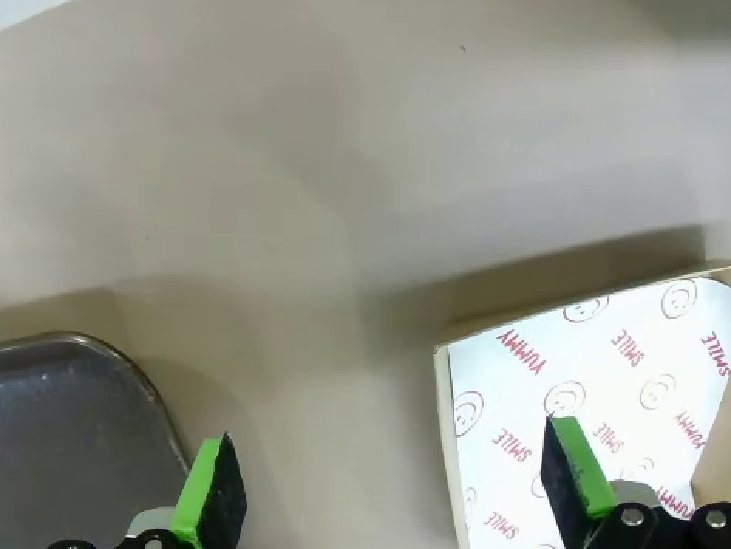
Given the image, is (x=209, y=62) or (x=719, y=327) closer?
(x=209, y=62)

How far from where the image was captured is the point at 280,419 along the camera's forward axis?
0.20 m

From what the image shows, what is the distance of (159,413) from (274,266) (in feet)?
0.24

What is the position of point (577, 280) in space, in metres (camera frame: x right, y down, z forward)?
(0.076, 0.002, 0.192)

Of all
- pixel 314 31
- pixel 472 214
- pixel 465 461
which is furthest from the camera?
pixel 465 461

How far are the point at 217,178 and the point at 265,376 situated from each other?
0.237 ft

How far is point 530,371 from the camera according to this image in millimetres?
199

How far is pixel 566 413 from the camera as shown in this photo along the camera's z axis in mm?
206

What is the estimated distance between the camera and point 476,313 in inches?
7.63

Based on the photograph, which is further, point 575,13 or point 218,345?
point 218,345

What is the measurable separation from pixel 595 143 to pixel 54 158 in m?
0.18

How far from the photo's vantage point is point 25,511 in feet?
0.70

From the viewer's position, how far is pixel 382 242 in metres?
0.18

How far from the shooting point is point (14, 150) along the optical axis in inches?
6.54

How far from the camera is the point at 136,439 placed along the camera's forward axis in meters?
0.20

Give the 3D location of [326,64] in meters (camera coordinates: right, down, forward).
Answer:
(-0.012, -0.065, 0.164)

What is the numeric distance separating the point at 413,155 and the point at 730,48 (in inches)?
5.10

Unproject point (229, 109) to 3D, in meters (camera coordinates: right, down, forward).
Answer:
(-0.043, -0.052, 0.167)

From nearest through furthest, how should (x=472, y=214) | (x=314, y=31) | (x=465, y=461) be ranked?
(x=314, y=31) → (x=472, y=214) → (x=465, y=461)

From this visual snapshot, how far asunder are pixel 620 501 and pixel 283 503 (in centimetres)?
15.6

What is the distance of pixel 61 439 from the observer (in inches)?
7.90

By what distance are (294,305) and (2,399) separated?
0.13 metres
